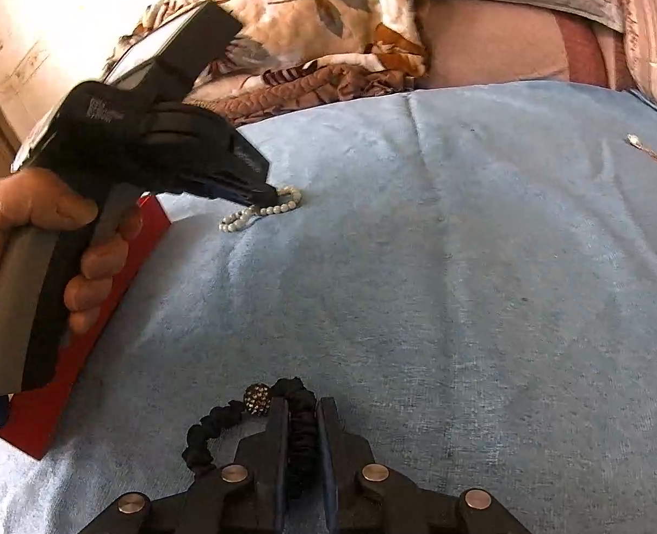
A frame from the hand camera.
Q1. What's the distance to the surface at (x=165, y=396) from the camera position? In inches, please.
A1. 5.5

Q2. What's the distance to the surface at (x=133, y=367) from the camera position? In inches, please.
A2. 6.3

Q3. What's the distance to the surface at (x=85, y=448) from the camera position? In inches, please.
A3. 4.7

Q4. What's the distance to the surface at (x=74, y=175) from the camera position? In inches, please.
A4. 4.1

